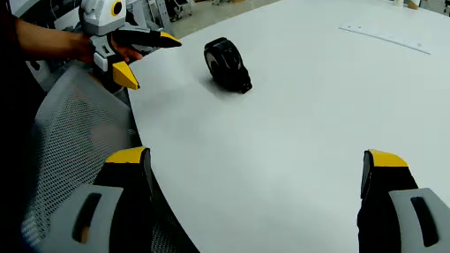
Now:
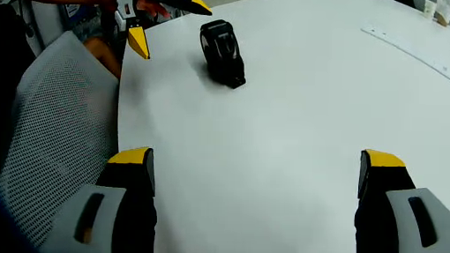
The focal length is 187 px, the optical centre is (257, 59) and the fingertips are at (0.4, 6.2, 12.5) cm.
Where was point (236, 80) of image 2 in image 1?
[244, 86]
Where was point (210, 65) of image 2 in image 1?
[217, 78]
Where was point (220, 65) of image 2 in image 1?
[228, 75]
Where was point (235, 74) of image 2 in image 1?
[242, 81]
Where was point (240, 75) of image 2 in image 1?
[247, 81]
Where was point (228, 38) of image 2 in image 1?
[233, 51]
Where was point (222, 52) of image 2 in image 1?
[230, 64]
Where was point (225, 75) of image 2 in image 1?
[234, 83]
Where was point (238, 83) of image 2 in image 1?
[246, 88]
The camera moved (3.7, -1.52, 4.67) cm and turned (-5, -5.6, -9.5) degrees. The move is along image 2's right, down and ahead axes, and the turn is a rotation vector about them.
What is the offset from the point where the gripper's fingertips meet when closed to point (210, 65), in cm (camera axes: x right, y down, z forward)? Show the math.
Match in image 1: (217, 78)
Lens distortion: small
Without the rotation = (217, 78) rotated by (5, 5.6, 9.5) degrees = (235, 56)
Disparity in x = 235 - 210 = 25 px
Pixels from centre = 235 - 257 = -22 px
Depth = (focal length * move right - pixels from centre * move ahead) / disparity = (187 * 3.7 - (-22) * 4.67) / 25 = (691.9 - (-102.74)) / 25 = 794.64 / 25 = 31.8 cm
Right of the camera = (x - centre x) * depth / focal length = (210 - 257) * 31.8 / 187 = -8.0 cm
Down from the camera = (y - centre y) * depth / focal length = (65 - 59) * 31.8 / 187 = 1.0 cm
From the fingertips = (right, down, depth) - fingertips = (-8.0, 1.0, 31.8) - (0.4, 6.2, 12.5) = (-8.4, -5.2, 19.3) cm
Would closing now pinch that exact spot? no
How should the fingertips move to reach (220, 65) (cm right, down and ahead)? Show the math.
Match in image 1: (228, 75)
Lens distortion: small
Without the rotation = (228, 75) rotated by (5, 5.6, 9.5) degrees = (246, 55)
Disparity in x = 246 - 220 = 26 px
Pixels from centre = 246 - 257 = -11 px
Depth = (focal length * move right - pixels from centre * move ahead) / disparity = (187 * 3.7 - (-11) * 4.67) / 26 = (691.9 - (-51.37)) / 26 = 743.27 / 26 = 28.6 cm
Right of the camera = (x - centre x) * depth / focal length = (220 - 257) * 28.6 / 187 = -5.7 cm
Down from the camera = (y - centre y) * depth / focal length = (65 - 59) * 28.6 / 187 = 0.9 cm
From the fingertips = (right, down, depth) - fingertips = (-5.7, 0.9, 28.6) - (0.4, 6.2, 12.5) = (-6.1, -5.3, 16.1) cm
Would closing now pinch that exact spot? no
